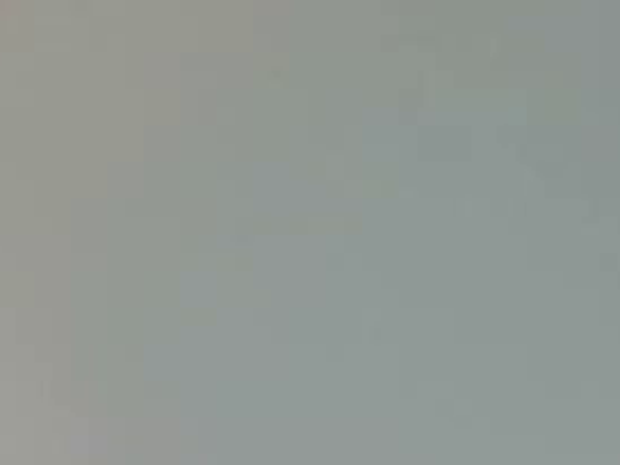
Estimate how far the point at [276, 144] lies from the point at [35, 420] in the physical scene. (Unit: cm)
~16.6 cm
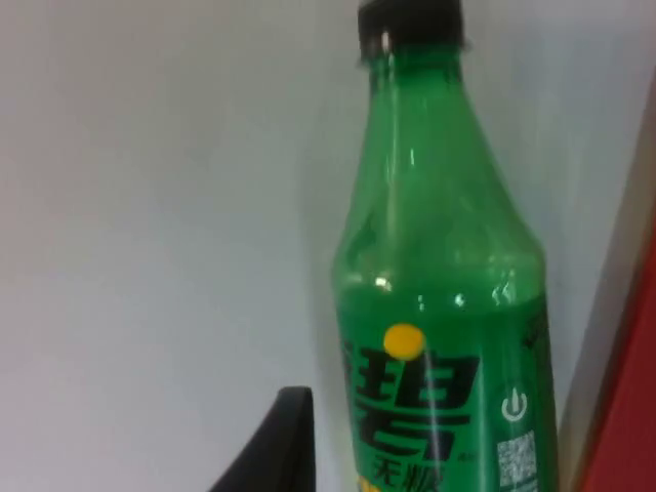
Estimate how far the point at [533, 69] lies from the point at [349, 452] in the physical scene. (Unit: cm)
~14.6 cm
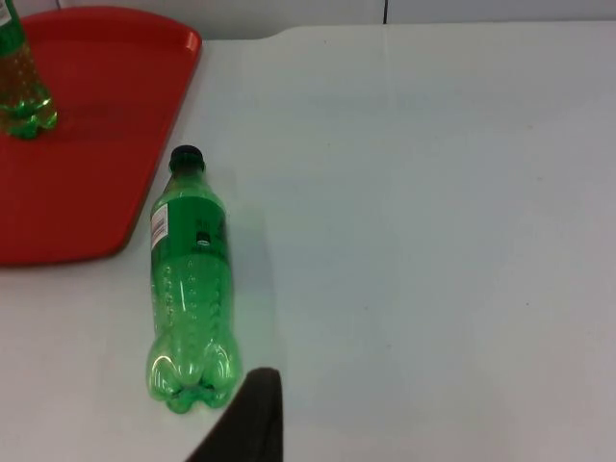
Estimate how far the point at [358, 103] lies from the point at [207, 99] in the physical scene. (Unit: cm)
~16.2 cm
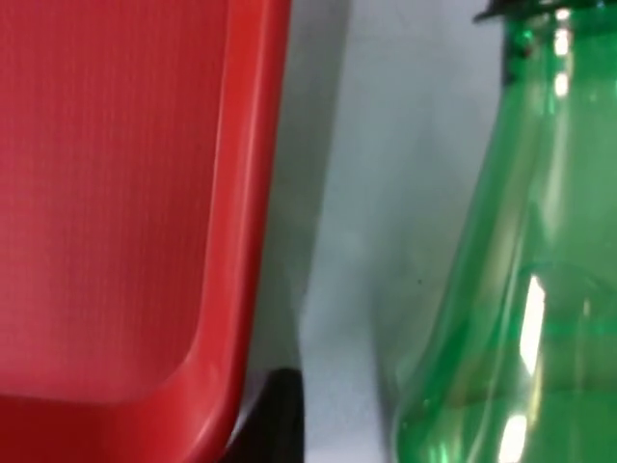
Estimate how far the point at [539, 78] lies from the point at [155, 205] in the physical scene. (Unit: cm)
~6.6 cm
